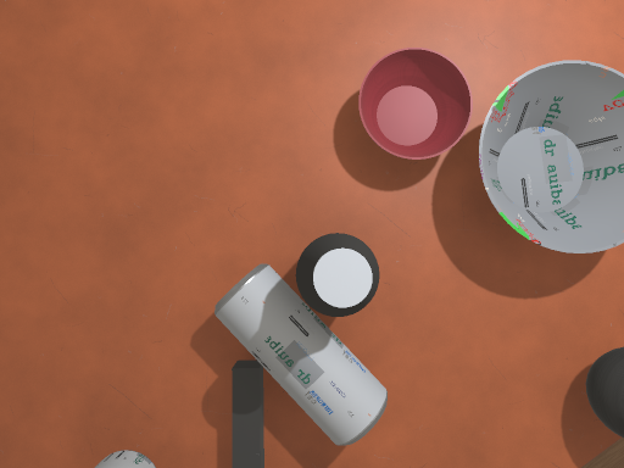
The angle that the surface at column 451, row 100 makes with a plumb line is 33°.
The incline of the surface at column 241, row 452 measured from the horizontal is 0°.
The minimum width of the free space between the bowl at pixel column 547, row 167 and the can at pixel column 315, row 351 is 142 mm.
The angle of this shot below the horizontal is 87°.
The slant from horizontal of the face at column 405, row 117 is 0°.
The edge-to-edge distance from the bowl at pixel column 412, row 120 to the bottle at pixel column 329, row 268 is 71 mm.
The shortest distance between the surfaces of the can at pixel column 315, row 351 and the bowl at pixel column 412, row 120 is 119 mm.
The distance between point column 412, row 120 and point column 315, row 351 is 196 mm.
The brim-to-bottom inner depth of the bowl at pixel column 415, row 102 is 28 mm.
